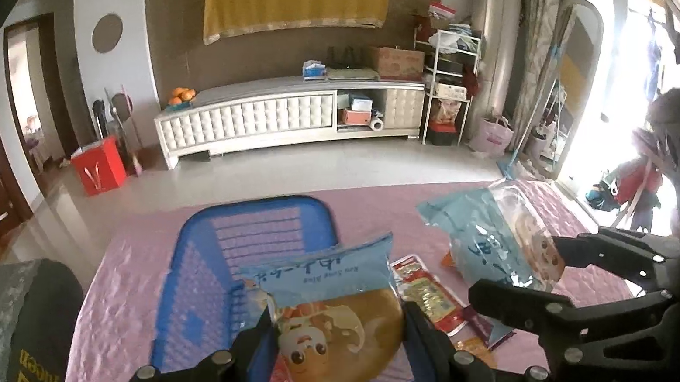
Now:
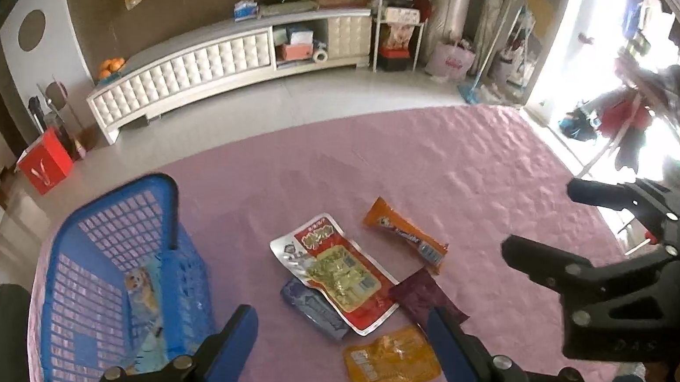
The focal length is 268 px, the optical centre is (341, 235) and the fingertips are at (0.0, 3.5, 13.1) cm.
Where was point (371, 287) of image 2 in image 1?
[448, 308]
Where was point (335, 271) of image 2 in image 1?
[423, 294]
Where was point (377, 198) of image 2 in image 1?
[450, 247]
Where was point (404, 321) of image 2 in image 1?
[471, 333]
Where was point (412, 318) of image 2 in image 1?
[477, 331]
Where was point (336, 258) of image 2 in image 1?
[423, 285]
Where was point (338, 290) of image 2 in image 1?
[426, 307]
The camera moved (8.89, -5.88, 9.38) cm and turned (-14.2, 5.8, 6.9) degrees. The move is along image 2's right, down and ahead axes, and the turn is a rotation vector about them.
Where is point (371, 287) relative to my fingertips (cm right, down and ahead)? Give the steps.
Same point in image 1: (448, 308)
Lens distortion: too large to triangulate
Estimated depth ≈ 27.8 cm
Right of the camera = (x − centre x) × depth / focal length = (371 − 341) × 27.8 / 268 = 3.1 cm
Down from the camera = (y − centre y) × depth / focal length = (287 − 235) × 27.8 / 268 = 5.4 cm
From the fingertips = (right, down, depth) − fingertips = (3.1, 5.4, 27.8) − (0.0, 3.5, 13.1) = (3.1, 1.9, 14.7) cm
Would closing now pinch that exact spot? no
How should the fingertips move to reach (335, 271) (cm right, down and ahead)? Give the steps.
Same point in image 1: (423, 294)
Lens distortion: too large to triangulate
Estimated depth ≈ 28.2 cm
Right of the camera = (x − centre x) × depth / focal length = (335 − 341) × 28.2 / 268 = -0.6 cm
Down from the camera = (y − centre y) × depth / focal length = (271 − 235) × 28.2 / 268 = 3.8 cm
From the fingertips = (right, down, depth) − fingertips = (-0.6, 3.8, 28.2) − (0.0, 3.5, 13.1) = (-0.6, 0.3, 15.1) cm
Would closing now pinch that exact spot? no
